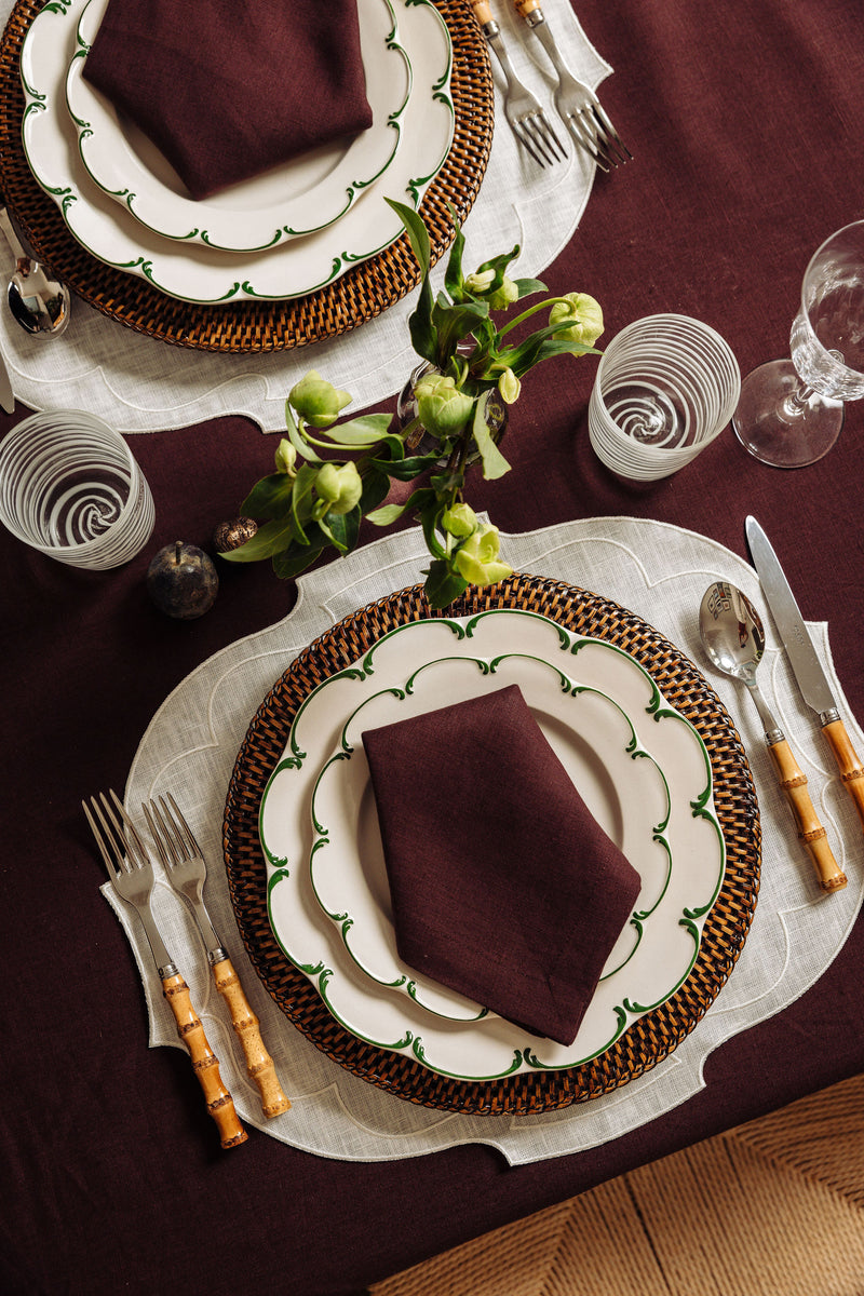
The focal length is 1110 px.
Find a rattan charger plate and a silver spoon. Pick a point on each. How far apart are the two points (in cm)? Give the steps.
Rattan charger plate: pixel (647, 1026), depth ~ 65.0 cm
Silver spoon: pixel (741, 663), depth ~ 68.9 cm
Gap across the image ~ 22.2 cm
Depth gap = 68.9 - 65.0 = 3.9 cm
Distance = sqrt(gap across the image**2 + depth gap**2) = sqrt(22.2**2 + 3.9**2) = 22.5 cm
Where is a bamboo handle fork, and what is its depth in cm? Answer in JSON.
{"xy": [173, 984], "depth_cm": 66.1}
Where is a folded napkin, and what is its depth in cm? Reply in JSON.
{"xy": [498, 861], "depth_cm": 62.8}
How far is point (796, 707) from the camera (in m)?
0.706
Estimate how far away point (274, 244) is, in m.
0.662
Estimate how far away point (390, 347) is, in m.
0.719
